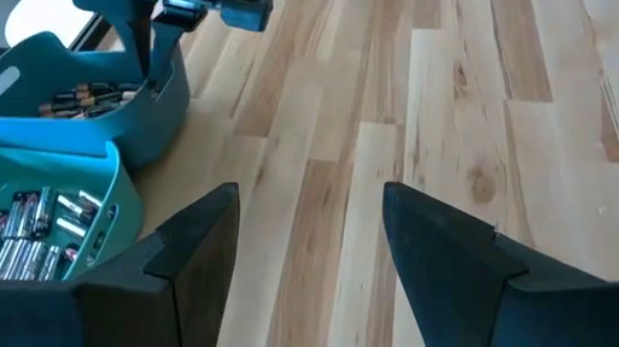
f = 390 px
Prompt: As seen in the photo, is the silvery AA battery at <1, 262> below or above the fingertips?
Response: below

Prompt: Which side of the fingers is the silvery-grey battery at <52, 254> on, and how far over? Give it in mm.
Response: 209 to the left

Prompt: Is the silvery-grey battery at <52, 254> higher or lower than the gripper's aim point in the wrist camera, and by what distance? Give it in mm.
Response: 158 down

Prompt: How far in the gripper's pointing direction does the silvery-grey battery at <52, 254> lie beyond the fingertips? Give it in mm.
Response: 182

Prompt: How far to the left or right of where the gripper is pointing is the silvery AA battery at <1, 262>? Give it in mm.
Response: 254 to the left

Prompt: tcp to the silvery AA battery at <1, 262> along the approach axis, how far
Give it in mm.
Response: 181

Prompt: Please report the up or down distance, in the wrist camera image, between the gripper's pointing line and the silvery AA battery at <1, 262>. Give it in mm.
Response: 165 down

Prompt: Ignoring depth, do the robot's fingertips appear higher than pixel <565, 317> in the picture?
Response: yes

